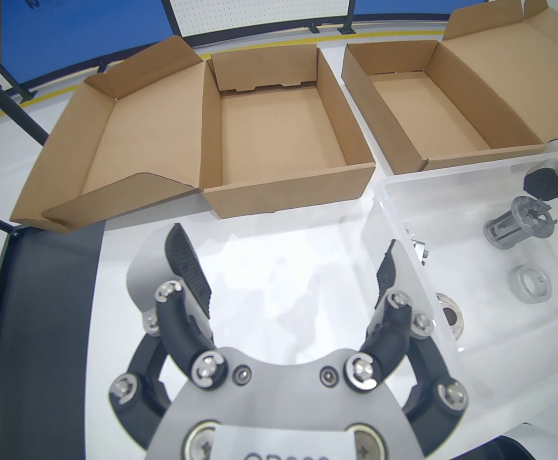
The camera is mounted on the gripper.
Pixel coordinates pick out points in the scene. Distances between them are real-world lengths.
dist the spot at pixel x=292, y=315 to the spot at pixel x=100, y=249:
29 cm
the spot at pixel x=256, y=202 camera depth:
27 cm
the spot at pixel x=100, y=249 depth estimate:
29 cm
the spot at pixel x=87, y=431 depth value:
20 cm
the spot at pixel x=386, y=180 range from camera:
21 cm
